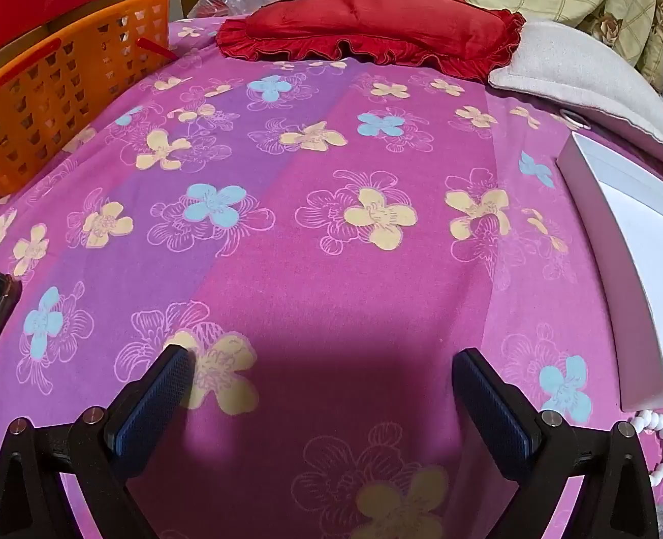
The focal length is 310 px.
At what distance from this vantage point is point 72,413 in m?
0.090

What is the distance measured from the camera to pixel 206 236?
145 millimetres

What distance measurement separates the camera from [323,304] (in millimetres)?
127

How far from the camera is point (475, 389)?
91mm

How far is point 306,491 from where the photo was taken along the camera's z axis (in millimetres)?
86

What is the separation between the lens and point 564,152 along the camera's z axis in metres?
0.186

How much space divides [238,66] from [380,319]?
0.315 m

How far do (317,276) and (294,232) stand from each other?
2.7 cm

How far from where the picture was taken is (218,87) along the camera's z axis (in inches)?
9.76

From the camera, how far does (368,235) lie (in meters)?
0.148

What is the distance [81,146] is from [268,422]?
0.890 feet

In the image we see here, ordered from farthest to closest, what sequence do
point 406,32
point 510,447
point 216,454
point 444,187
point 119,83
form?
point 406,32 → point 119,83 → point 444,187 → point 216,454 → point 510,447

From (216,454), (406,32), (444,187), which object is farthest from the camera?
(406,32)

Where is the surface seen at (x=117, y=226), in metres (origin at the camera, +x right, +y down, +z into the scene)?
(-0.123, -0.024, 0.148)

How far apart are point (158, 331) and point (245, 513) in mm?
81

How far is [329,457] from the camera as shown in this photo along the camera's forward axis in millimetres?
94

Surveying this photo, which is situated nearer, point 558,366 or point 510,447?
point 510,447

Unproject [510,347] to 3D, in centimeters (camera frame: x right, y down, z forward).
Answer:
(7.8, 3.4, 11.7)

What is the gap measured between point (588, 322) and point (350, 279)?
130mm

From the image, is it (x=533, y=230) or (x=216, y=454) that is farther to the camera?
(x=533, y=230)

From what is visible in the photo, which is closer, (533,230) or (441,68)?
(533,230)

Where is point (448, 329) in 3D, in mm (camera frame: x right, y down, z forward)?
(49, 25, 122)

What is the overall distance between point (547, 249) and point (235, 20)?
19.51 inches
